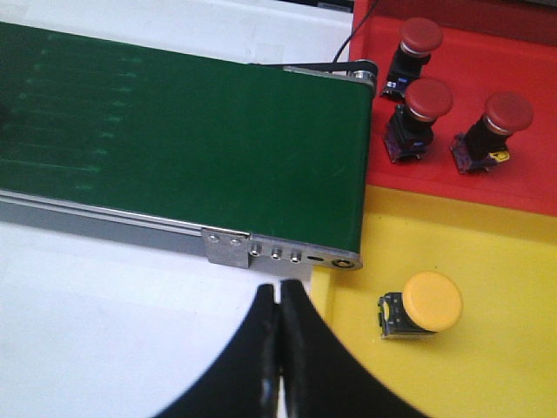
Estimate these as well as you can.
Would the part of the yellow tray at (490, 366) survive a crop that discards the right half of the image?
no
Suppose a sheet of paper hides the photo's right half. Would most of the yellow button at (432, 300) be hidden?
yes
